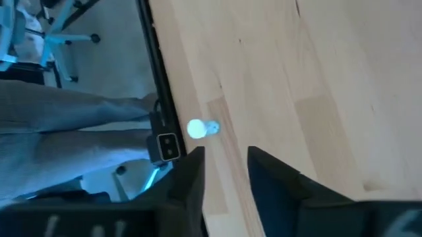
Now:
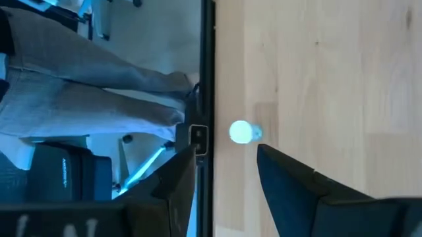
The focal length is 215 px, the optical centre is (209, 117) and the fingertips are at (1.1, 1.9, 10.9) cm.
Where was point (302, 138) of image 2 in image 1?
[251, 121]
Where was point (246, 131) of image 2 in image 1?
[200, 127]
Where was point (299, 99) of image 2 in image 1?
[240, 90]
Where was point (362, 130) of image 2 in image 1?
[292, 101]
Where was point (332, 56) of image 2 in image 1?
[253, 49]
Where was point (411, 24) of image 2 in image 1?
[299, 12]
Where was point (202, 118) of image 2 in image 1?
[167, 128]
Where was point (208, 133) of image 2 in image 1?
[176, 140]
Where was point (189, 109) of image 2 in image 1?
[153, 123]
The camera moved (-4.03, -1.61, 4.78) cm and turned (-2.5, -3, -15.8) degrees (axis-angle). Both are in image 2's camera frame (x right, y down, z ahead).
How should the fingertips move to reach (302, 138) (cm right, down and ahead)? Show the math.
Same point in image 1: (251, 121)
Lens distortion: small
With the camera's turn undone = (251, 121) rotated by (2.5, 3, 15.8) degrees = (261, 125)
Parallax in x = 261 - 302 = -41 px
Pixels from centre = 261 - 209 = 52 px
Depth = (focal length * move right - pixels from centre * move ahead) / parallax = (215 * (-4.03) - 52 * 4.78) / (-41) = (-866.45 - 248.56) / (-41) = -1115.01 / (-41) = 27.2 cm
Right of the camera: about 12.0 cm
Down from the camera: about 2.7 cm
Offset = (right, down, depth) - fingertips = (12.0, 2.7, 27.2) - (1.1, 1.9, 10.9) = (10.9, 0.8, 16.3) cm
Between the fingers? no
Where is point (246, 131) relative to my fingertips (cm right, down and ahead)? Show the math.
Same point in image 1: (200, 127)
Lens distortion: small
With the camera's turn undone = (200, 127) rotated by (2.5, 3, 15.8) degrees = (210, 116)
Parallax in x = 210 - 246 = -36 px
Pixels from centre = 210 - 209 = 1 px
Depth = (focal length * move right - pixels from centre * move ahead) / parallax = (215 * (-4.03) - 1 * 4.78) / (-36) = (-866.45 - 4.78) / (-36) = -871.23 / (-36) = 24.2 cm
Right of the camera = (x - centre x) * depth / focal length = (246 - 209) * 24.2 / 215 = 4.2 cm
Down from the camera = (y - centre y) * depth / focal length = (131 - 117) * 24.2 / 215 = 1.6 cm
Offset = (right, down, depth) - fingertips = (4.2, 1.6, 24.2) - (1.1, 1.9, 10.9) = (3.1, -0.3, 13.3) cm
Between the fingers? no
